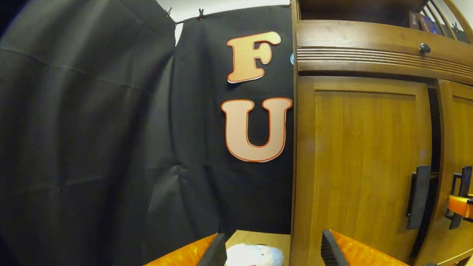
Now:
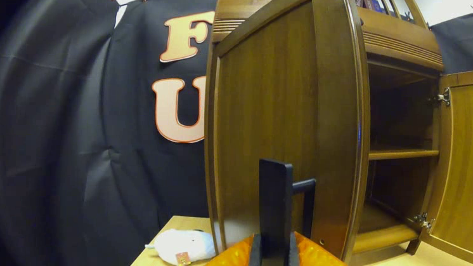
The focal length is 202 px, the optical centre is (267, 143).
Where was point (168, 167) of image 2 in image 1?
[237, 184]
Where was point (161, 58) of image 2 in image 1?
[229, 78]
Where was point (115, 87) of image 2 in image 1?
[183, 106]
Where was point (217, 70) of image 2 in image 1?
[304, 99]
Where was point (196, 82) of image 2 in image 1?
[266, 103]
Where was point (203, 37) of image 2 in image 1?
[268, 58]
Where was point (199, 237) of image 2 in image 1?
[268, 252]
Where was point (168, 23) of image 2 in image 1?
[230, 43]
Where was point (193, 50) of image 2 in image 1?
[260, 71]
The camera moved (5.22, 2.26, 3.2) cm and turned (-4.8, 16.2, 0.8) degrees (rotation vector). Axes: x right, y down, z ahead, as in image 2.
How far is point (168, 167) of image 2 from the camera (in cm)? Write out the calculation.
Match in image 1: (237, 184)
Lens distortion: too large to triangulate
Estimated depth ≈ 85.2 cm
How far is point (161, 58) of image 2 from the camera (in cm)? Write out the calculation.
Match in image 1: (229, 78)
Lens distortion: too large to triangulate
Estimated depth ≈ 78.4 cm
